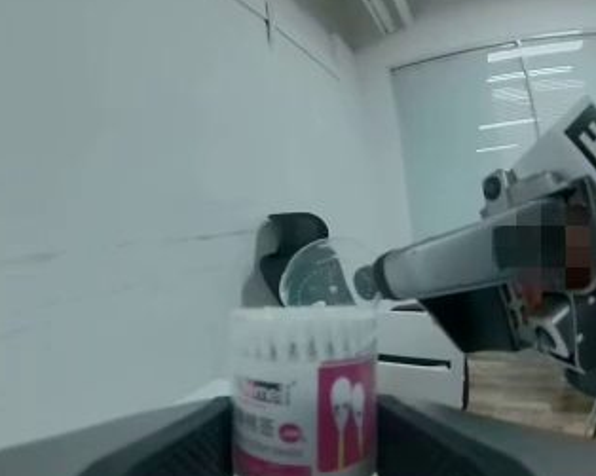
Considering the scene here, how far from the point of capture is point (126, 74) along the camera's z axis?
2.239 ft

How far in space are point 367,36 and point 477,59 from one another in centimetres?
99.1

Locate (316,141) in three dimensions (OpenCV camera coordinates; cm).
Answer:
(9.8, -54.1, 155.6)

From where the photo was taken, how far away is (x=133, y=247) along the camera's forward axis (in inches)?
26.80

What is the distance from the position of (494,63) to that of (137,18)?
242.0 cm

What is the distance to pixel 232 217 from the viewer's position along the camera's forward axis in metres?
0.986

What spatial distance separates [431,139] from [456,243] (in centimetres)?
240.2

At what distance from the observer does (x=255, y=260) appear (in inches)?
41.72

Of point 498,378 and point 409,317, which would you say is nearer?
point 409,317

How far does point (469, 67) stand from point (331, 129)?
53.86 inches

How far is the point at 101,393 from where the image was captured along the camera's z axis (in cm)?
54.3

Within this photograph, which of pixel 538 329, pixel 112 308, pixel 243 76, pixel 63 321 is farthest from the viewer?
pixel 243 76

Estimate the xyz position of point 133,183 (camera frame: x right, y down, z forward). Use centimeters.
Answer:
(-43.1, -14.9, 69.7)

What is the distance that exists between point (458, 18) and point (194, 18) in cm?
223.5

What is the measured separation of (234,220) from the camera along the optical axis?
0.993m

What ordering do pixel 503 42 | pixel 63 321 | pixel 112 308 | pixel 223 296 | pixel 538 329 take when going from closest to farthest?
pixel 538 329 < pixel 63 321 < pixel 112 308 < pixel 223 296 < pixel 503 42

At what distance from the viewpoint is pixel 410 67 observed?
2160mm

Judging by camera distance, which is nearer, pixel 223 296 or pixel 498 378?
pixel 223 296

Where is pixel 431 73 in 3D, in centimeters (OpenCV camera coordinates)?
(109.2, -138.9, 208.1)

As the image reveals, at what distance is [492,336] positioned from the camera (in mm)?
168

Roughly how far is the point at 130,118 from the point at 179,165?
195 mm

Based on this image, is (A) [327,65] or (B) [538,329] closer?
(B) [538,329]

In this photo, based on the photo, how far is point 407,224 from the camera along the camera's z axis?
2296 millimetres
